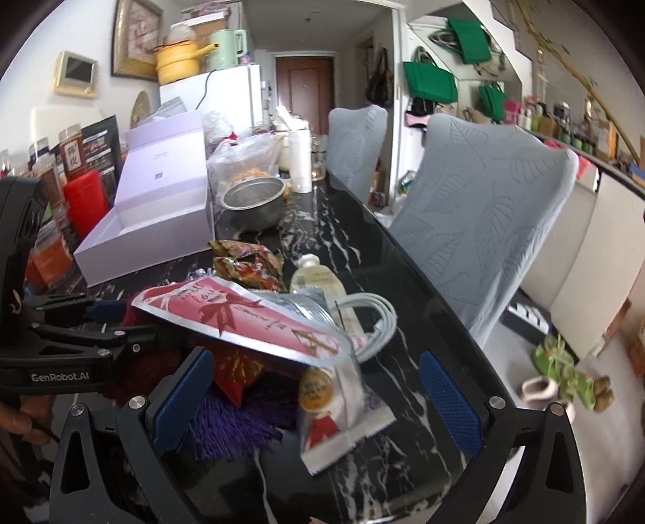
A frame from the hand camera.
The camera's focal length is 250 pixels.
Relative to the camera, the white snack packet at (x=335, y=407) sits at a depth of 11.3 centimetres.
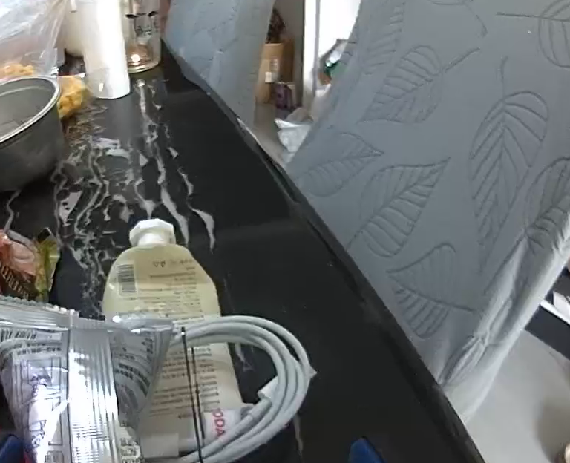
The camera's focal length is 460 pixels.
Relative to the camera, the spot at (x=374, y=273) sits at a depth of 49.8 centimetres.
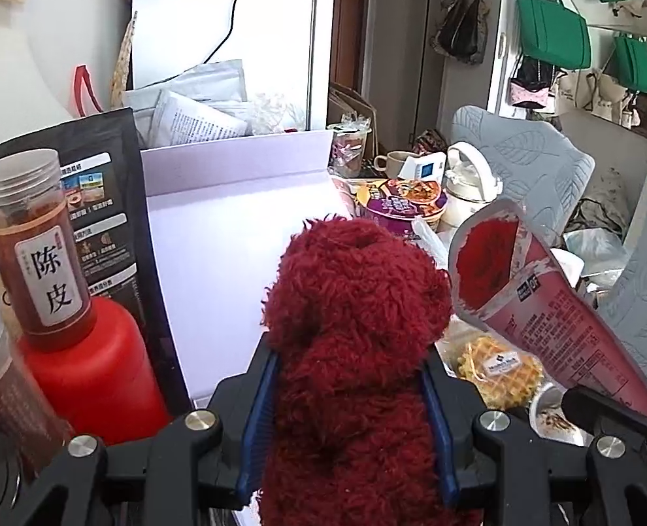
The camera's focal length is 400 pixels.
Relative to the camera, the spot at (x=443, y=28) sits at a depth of 195.0 centimetres.
